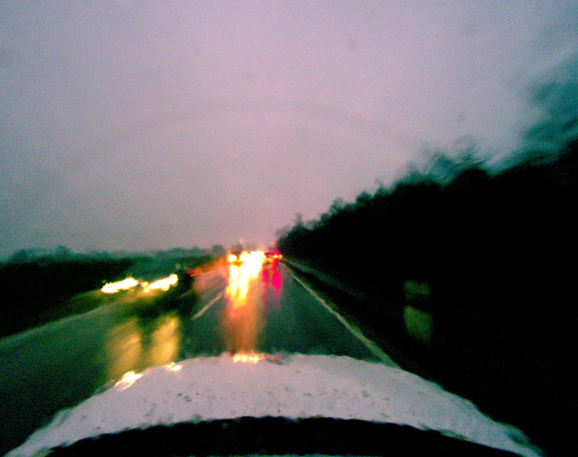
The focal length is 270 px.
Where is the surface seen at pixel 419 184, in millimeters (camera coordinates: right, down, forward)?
(6785, -2238, 15185)

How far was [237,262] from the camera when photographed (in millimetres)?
36678

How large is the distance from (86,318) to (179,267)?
3.98 meters

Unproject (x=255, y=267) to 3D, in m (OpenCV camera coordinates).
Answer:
(-3.08, 3.49, 24.38)

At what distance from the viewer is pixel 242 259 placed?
121 feet

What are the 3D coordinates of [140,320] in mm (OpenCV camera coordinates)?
(-4715, 2880, 8090)

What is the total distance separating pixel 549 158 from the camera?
9926 millimetres

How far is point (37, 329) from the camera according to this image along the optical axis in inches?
218

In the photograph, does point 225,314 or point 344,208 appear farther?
point 344,208

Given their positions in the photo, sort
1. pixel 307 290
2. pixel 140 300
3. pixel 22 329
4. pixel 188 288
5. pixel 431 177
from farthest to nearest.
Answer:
pixel 431 177 → pixel 307 290 → pixel 188 288 → pixel 140 300 → pixel 22 329

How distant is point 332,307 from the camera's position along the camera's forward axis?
737 cm

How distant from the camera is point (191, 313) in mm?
6583

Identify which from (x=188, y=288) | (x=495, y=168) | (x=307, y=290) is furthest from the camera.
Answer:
(x=495, y=168)

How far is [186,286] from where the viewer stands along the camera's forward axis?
9130mm

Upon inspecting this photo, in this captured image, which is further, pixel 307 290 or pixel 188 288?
pixel 307 290

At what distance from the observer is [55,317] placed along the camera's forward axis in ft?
22.7

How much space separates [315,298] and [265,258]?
15946 mm

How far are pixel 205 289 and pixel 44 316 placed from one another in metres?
5.31

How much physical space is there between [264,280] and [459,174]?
16.8 metres

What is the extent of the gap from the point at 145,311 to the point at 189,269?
2224 mm

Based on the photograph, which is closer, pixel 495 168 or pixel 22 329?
pixel 22 329

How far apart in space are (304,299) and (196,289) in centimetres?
450

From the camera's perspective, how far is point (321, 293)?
9985 mm
